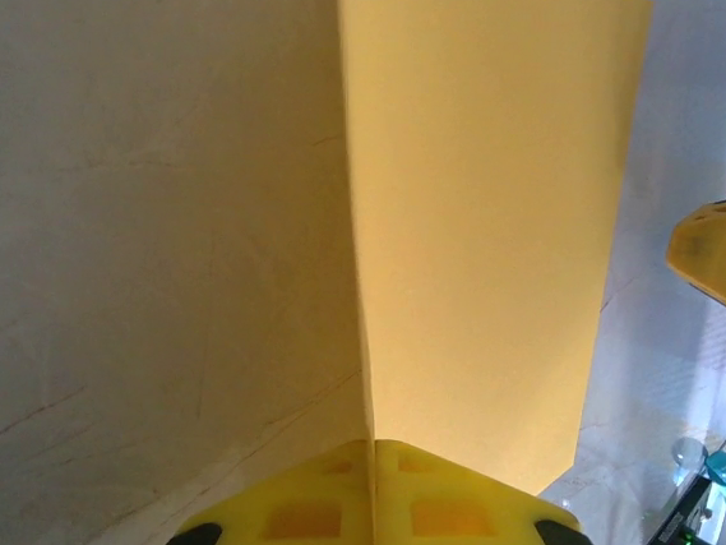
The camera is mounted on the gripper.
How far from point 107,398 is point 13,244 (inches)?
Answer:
1.1 inches
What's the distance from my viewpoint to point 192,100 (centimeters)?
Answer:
7.8 centimeters
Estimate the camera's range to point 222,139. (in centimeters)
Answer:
8.3 centimeters
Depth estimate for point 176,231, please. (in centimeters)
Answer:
8.1 centimeters
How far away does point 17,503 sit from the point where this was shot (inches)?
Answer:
2.9 inches
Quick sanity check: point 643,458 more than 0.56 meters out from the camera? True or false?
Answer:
false
